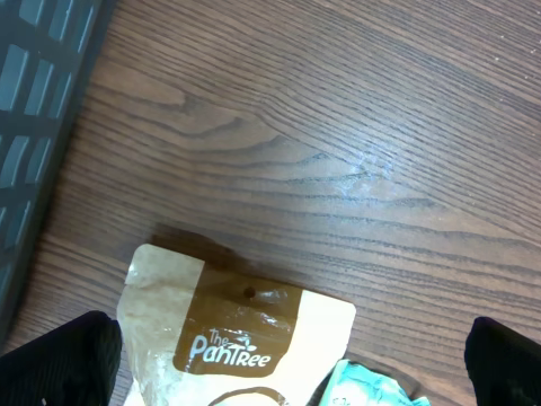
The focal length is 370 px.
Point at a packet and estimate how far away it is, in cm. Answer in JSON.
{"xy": [236, 337], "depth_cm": 22.8}
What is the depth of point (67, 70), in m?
0.19
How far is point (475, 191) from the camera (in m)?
0.26
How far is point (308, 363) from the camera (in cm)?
24.8
